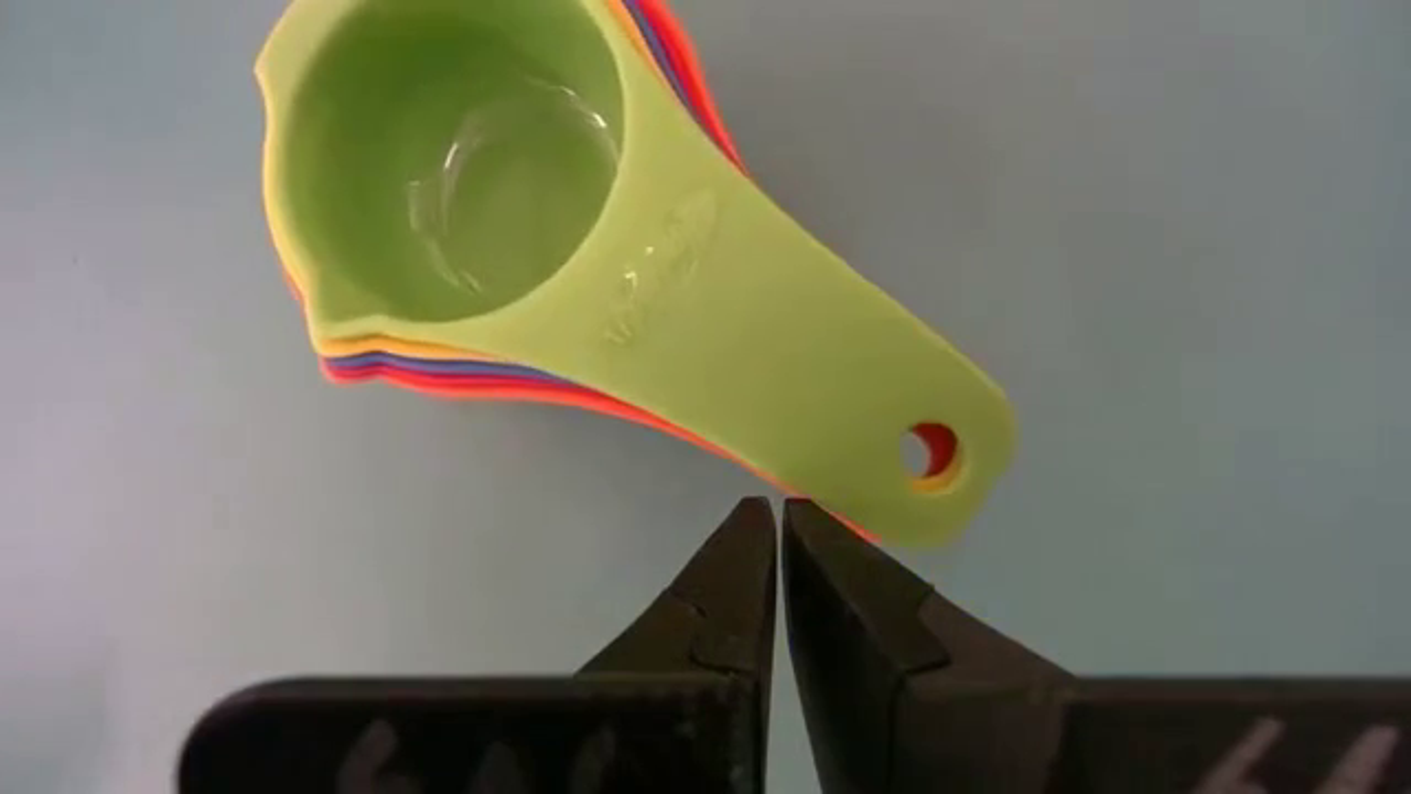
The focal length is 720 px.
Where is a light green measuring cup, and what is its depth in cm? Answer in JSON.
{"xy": [521, 221], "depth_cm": 14.8}
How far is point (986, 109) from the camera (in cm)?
15.8
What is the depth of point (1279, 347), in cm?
14.3
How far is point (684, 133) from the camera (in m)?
0.10
